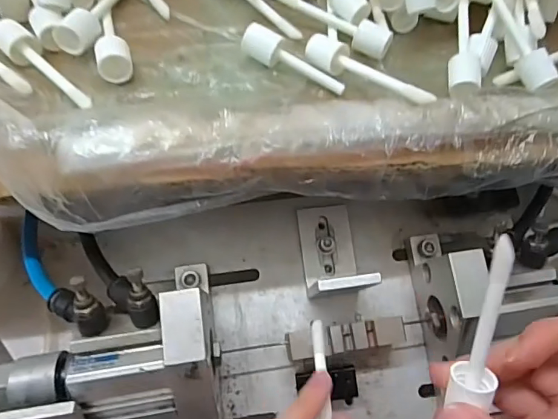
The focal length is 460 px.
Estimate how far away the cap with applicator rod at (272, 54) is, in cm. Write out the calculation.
Edge pixels: (243, 34), (344, 91)
Real span ~ 6.7 cm
Span in pixels = sqrt((344 - 243)**2 + (91 - 34)**2) = 116 px
Distance = focal length * real span / span in pixels = 460 * 6.7 / 116 = 26.6 cm
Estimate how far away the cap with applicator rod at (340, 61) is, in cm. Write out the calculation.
Edge pixels: (307, 40), (431, 102)
Real span ~ 7.9 cm
Span in pixels = sqrt((431 - 307)**2 + (102 - 40)**2) = 139 px
Distance = focal length * real span / span in pixels = 460 * 7.9 / 139 = 26.1 cm
